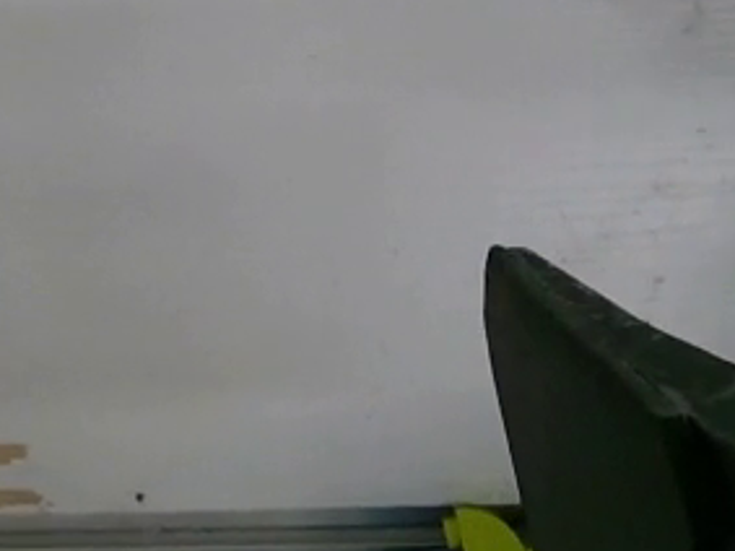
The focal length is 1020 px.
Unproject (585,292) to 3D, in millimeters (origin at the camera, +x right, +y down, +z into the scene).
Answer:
(26, 2, 124)

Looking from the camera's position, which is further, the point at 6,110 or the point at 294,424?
the point at 294,424

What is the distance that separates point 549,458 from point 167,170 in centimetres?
21.1

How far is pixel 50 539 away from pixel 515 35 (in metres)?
0.244

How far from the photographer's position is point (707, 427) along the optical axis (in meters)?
0.085

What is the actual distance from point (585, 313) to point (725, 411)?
2.9cm

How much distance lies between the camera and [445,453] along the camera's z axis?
0.350 meters

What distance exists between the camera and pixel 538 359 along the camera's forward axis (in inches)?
4.90

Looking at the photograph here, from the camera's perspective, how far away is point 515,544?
348mm

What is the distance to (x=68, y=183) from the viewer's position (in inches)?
12.24

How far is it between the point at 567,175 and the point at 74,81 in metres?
0.150

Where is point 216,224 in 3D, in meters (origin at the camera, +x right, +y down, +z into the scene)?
(-0.047, -0.016, 0.316)

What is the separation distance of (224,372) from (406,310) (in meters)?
0.064

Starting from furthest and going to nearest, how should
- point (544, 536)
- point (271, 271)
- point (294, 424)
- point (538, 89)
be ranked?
1. point (294, 424)
2. point (271, 271)
3. point (538, 89)
4. point (544, 536)

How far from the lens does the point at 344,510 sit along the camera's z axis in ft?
1.189

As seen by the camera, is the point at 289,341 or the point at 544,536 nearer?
the point at 544,536

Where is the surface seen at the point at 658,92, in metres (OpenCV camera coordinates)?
(0.082, -0.052, 0.294)

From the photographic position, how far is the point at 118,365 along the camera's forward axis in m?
0.339

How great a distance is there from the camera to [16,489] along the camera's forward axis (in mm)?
365

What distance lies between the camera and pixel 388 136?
0.989 ft

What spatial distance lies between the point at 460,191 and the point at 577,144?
1.44 inches

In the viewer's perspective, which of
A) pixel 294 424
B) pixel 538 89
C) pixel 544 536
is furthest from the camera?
pixel 294 424

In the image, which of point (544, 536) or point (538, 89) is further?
point (538, 89)
